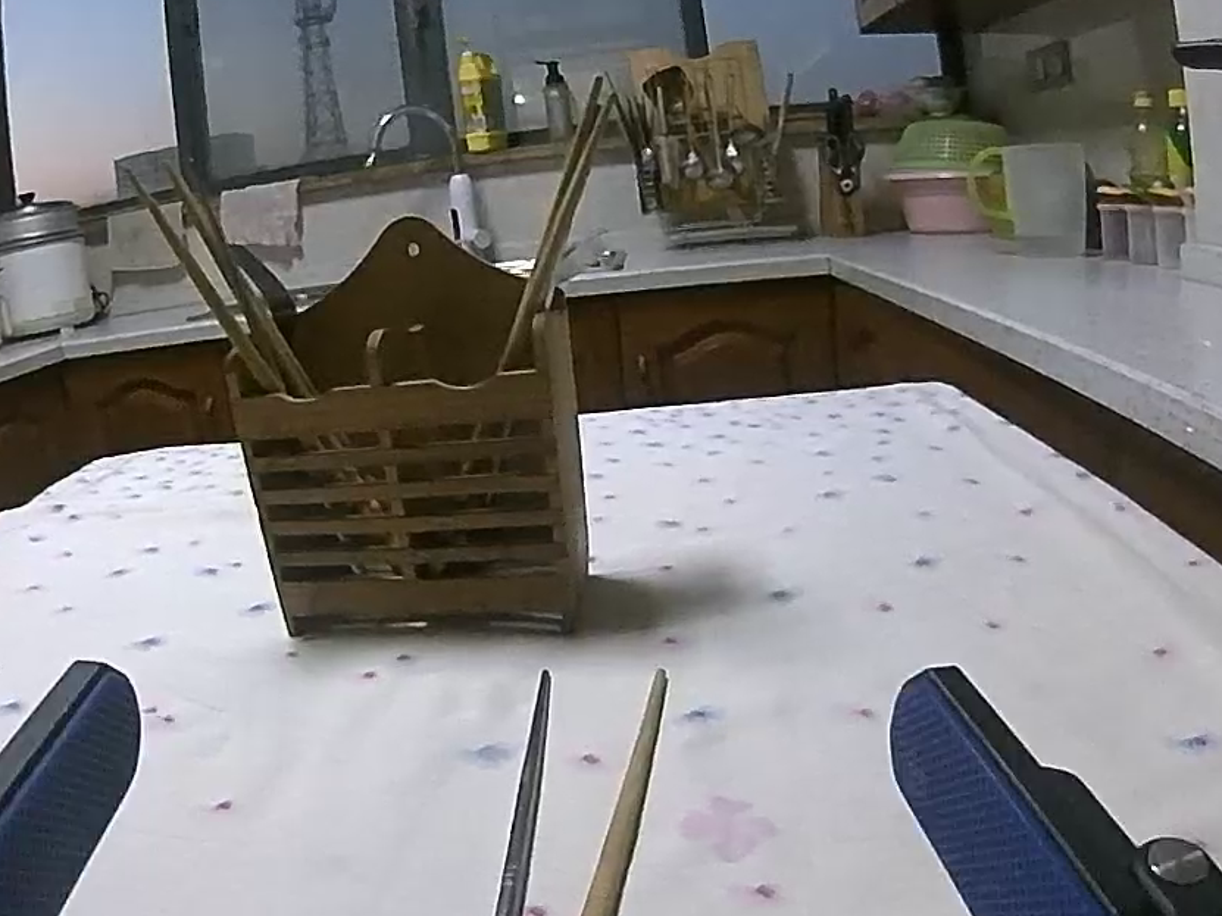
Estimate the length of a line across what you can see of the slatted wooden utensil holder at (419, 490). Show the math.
True size ≈ 18.7 cm
Edges: (389, 227), (421, 619)
Apparent size = sqrt((421 - 389)^2 + (619 - 227)^2) = 393 px
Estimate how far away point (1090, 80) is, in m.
1.291
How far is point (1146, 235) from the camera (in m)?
0.909
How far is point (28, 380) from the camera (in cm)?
151.7
